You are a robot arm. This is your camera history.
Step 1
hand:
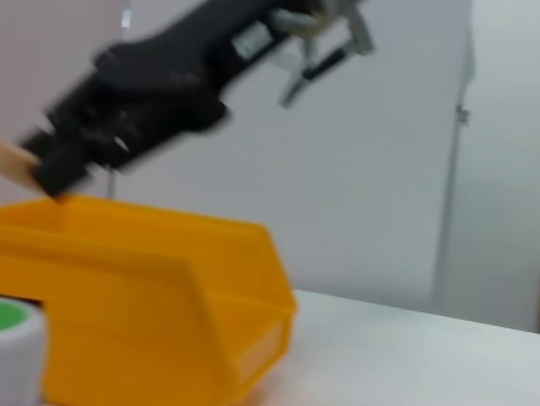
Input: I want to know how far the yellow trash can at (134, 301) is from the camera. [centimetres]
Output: Approx. 48.9 cm.
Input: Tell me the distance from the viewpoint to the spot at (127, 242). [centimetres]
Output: Approx. 63.0 cm.
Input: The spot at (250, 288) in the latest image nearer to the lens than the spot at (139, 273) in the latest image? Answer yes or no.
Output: No.
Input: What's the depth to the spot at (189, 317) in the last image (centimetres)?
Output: Approx. 47.6 cm.
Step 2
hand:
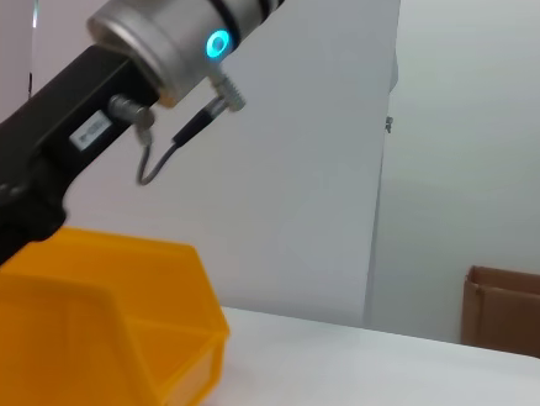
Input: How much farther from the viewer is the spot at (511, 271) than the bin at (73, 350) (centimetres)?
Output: Approx. 234.7 cm.
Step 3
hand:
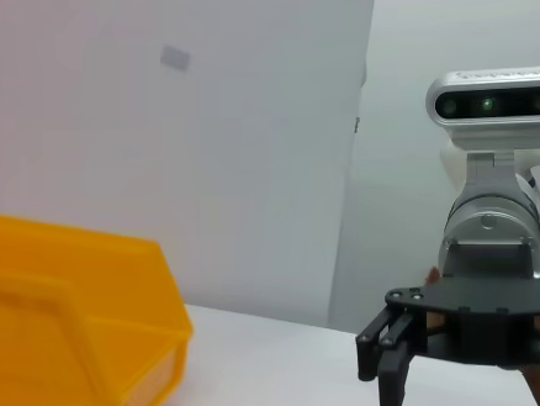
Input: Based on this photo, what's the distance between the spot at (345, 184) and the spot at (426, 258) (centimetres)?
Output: Approx. 204.8 cm.
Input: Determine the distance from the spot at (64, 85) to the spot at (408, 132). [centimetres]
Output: Approx. 197.9 cm.
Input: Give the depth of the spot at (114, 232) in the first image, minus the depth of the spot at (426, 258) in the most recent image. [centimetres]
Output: -216.3 cm.
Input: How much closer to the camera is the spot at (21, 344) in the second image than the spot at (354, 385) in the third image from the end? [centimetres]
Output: 15.7 cm.
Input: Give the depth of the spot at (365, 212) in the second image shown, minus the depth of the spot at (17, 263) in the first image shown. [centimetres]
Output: 32.1 cm.
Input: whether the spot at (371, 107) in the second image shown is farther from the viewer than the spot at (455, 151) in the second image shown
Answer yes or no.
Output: No.
